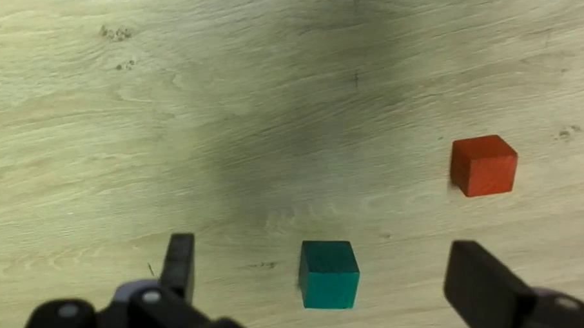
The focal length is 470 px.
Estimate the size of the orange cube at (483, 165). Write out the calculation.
Real span ~ 5.3 cm
Endpoints: (480, 137), (487, 194)
Span in the image = sqrt((487 - 480)**2 + (194 - 137)**2) = 57 px
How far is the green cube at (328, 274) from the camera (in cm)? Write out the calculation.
Real span ~ 7.0 cm
Endpoints: (328, 308), (329, 241)
Span in the image = sqrt((329 - 328)**2 + (308 - 241)**2) = 67 px
Depth = focal length * real span / span in the image = 470 * 7.0 / 67 = 49.1 cm
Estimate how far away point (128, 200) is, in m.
0.47
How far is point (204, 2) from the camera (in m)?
0.37
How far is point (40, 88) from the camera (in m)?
0.40
